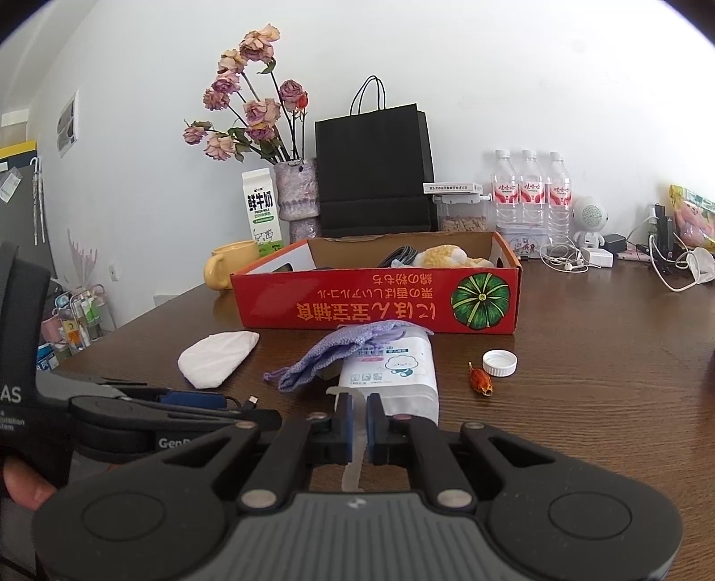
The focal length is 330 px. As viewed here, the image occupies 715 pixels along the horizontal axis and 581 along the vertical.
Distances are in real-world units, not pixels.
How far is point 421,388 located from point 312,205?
0.659 metres

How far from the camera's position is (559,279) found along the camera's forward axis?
1.529ft

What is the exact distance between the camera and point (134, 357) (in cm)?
36.7

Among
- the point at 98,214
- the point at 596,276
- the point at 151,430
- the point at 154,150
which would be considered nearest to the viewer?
the point at 151,430

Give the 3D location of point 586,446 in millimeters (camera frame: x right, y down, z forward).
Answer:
(147, 80, 168)

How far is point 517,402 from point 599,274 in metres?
0.423

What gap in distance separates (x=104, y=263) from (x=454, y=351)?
1.880m

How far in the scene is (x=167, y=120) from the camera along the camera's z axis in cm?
92.2

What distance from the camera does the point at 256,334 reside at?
367mm

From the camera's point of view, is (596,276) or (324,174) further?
(324,174)

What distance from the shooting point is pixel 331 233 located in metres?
0.760

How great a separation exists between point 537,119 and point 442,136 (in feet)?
0.767

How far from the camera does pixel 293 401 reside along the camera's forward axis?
0.850 ft

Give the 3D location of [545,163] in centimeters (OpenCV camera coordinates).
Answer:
(41.4, -35.3, 59.0)

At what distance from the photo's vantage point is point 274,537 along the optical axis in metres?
0.044

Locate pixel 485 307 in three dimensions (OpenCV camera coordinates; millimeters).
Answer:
(125, -15, 312)

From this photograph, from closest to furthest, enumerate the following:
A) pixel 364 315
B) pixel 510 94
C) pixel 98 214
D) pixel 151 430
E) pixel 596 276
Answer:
pixel 151 430 < pixel 364 315 < pixel 596 276 < pixel 510 94 < pixel 98 214

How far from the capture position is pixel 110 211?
1229 mm

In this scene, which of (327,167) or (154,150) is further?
(154,150)

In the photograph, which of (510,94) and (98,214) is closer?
(510,94)

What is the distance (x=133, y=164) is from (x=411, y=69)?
3.858ft

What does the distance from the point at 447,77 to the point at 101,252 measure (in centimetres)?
180.7

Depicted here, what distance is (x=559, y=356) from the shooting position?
26.9 centimetres
